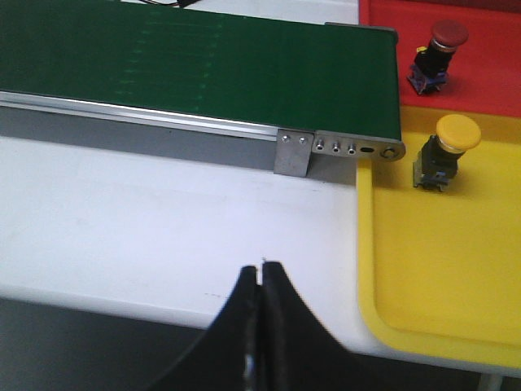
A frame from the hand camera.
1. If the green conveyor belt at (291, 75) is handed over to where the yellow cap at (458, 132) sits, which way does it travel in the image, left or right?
Right
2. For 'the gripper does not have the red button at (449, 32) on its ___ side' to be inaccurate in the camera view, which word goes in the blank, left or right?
Right
